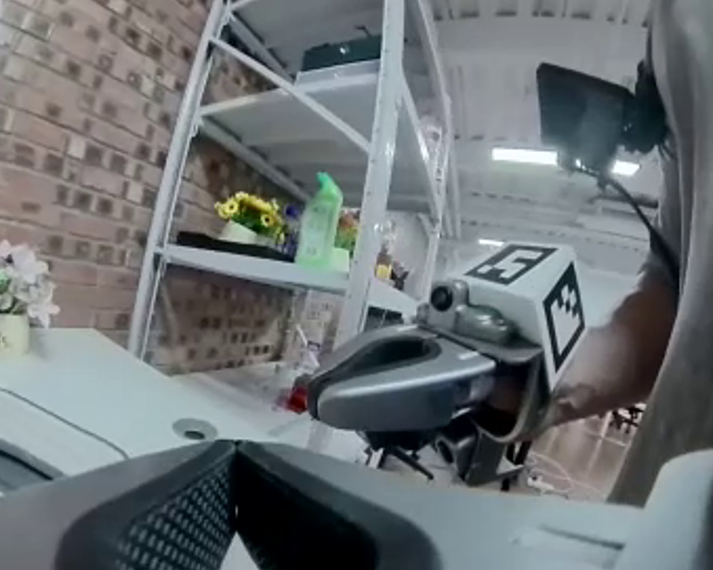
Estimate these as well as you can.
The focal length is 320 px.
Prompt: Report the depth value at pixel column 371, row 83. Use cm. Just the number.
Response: 61.0

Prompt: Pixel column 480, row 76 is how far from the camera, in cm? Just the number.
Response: 242.1

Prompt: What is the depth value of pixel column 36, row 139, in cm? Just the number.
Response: 40.4

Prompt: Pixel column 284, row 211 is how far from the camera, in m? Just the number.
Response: 0.947

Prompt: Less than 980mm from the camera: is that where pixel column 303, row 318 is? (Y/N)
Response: N

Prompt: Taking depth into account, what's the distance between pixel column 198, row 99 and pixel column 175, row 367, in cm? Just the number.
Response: 87.3

